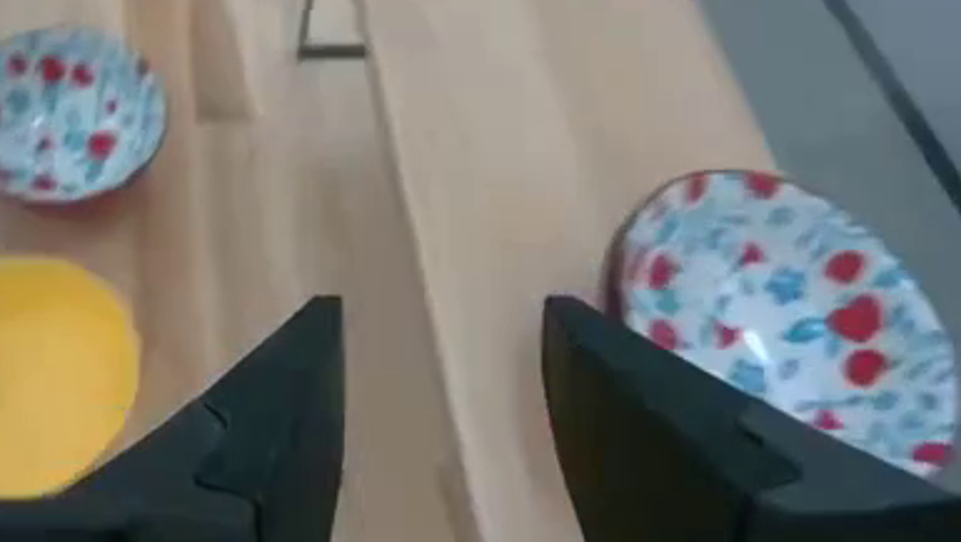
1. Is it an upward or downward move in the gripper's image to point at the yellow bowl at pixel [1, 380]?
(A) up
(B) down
(B)
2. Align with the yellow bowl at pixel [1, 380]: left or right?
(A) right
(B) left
(B)
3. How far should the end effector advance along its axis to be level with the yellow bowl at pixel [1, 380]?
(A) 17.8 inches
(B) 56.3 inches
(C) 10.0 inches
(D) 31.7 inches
(C)
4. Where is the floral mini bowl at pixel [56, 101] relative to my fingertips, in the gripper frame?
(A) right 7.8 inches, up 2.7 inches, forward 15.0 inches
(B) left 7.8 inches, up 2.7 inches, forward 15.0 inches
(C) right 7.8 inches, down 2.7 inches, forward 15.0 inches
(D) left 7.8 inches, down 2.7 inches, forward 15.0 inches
(D)
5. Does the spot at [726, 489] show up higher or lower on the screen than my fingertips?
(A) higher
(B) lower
(B)
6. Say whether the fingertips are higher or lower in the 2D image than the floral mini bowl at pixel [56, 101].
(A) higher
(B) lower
(B)
